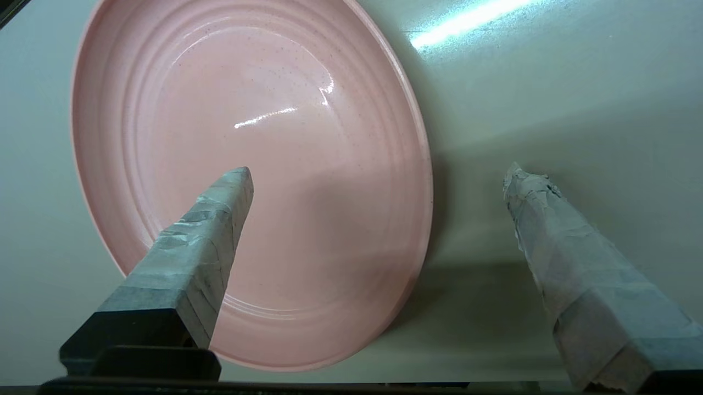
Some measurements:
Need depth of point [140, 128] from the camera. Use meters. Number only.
0.193
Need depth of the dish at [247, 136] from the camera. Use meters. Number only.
0.171
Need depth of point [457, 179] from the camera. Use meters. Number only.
0.143
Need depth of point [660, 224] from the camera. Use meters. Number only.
0.122
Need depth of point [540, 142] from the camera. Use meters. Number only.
0.128
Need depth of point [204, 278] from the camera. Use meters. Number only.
0.089
